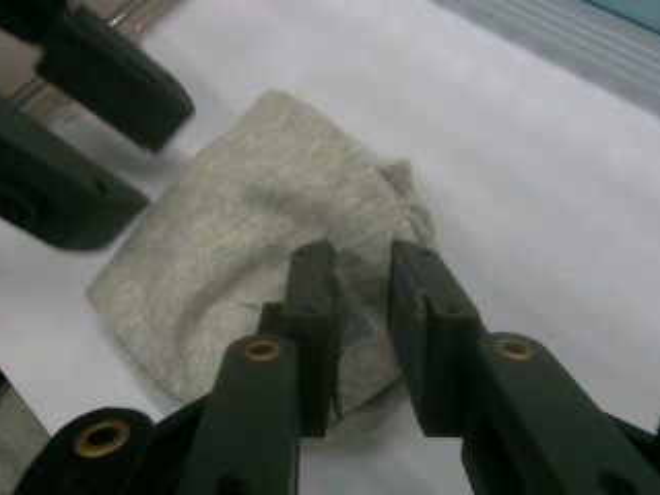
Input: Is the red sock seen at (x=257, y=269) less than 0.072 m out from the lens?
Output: I can't find the red sock in this picture.
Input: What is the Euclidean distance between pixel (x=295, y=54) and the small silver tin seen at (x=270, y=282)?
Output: I can't see the small silver tin here.
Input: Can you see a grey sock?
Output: Yep
